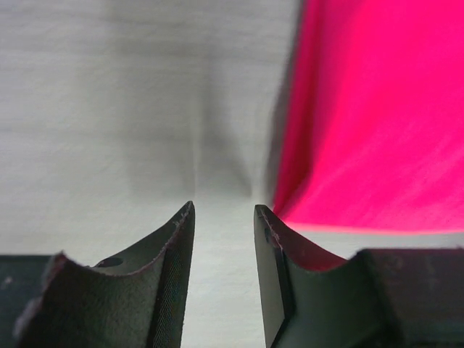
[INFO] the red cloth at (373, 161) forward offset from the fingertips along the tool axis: 2.0 cm.
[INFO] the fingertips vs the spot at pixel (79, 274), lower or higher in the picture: Higher.
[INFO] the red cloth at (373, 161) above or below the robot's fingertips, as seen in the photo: Above.
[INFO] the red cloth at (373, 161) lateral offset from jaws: 7.8 cm to the right.
